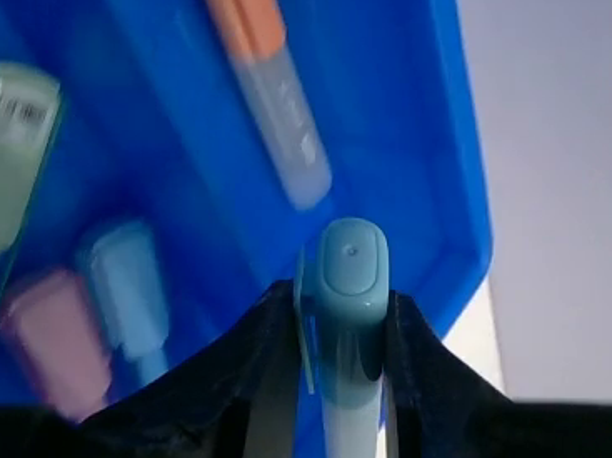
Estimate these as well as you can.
<question>Which is closest to the camera between the surface at (527,315) and the surface at (321,79)? Format: JSON</question>
<answer>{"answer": "surface at (321,79)"}</answer>
<question>Which is closest to the camera between the surface at (346,425) and the surface at (552,77)? Format: JSON</question>
<answer>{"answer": "surface at (346,425)"}</answer>
<question>Which is closest to the camera between the surface at (255,417) and the surface at (539,243)? Format: JSON</question>
<answer>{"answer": "surface at (255,417)"}</answer>
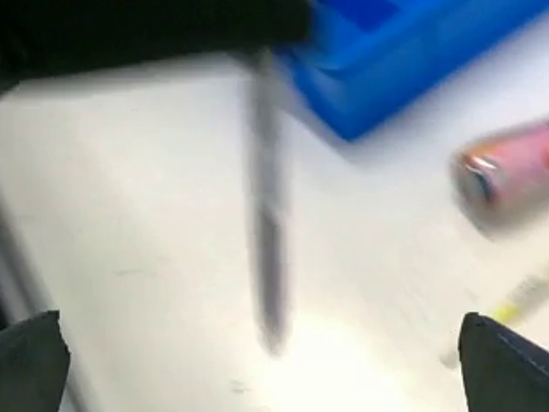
<question>Which is closest to the camera between the surface at (11,125) and the surface at (360,51)? Format: JSON</question>
<answer>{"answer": "surface at (360,51)"}</answer>
<question>Which is closest to the camera between the surface at (263,388) and the surface at (225,109)? Format: JSON</question>
<answer>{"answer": "surface at (263,388)"}</answer>
<question>Which is closest to the camera between the surface at (7,49) and the surface at (148,288)? Format: JSON</question>
<answer>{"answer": "surface at (7,49)"}</answer>
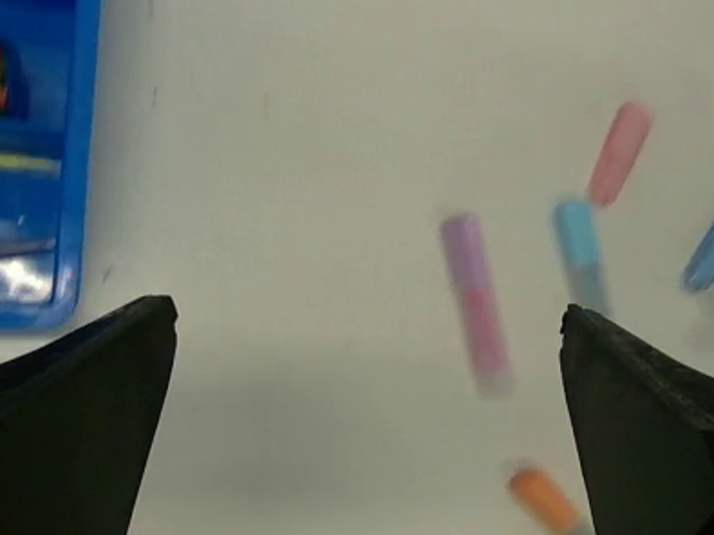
<question>Which is closest to the camera between the surface at (685,176) and the surface at (696,400)? Format: JSON</question>
<answer>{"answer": "surface at (696,400)"}</answer>
<question>Which is closest to the camera between the surface at (320,127) and the surface at (622,261)? Format: JSON</question>
<answer>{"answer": "surface at (320,127)"}</answer>
<question>Which is closest to the camera between the surface at (80,76) and the surface at (364,319)? Format: JSON</question>
<answer>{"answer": "surface at (80,76)"}</answer>
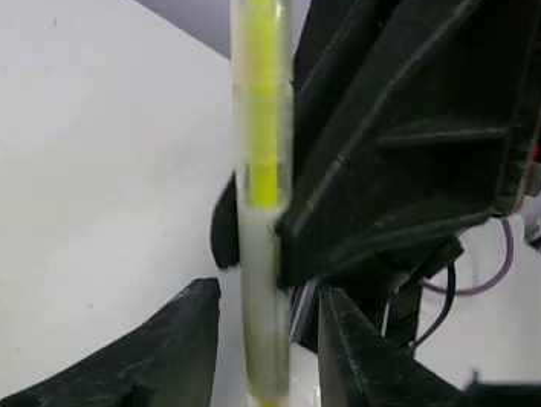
<question>Which is closest to the camera between the surface at (520,323) and the surface at (300,170)? Format: JSON</question>
<answer>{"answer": "surface at (300,170)"}</answer>
<question>Which is closest to the camera between the surface at (310,193) and the surface at (194,74)? Format: JSON</question>
<answer>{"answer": "surface at (310,193)"}</answer>
<question>Which is closest to the camera between the surface at (142,146) and the surface at (152,311)? Format: JSON</question>
<answer>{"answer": "surface at (152,311)"}</answer>
